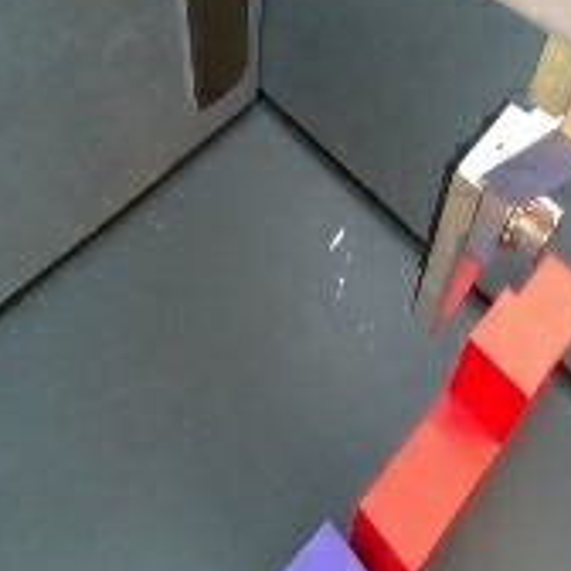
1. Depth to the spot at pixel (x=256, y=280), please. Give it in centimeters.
36.1 centimeters
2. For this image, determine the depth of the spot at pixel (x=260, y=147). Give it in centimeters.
42.2 centimeters
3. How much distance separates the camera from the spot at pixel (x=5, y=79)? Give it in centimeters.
33.3 centimeters
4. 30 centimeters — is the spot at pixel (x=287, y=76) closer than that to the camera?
no
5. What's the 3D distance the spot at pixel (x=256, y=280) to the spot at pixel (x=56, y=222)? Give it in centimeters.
13.9 centimeters
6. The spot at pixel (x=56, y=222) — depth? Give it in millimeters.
358 millimeters
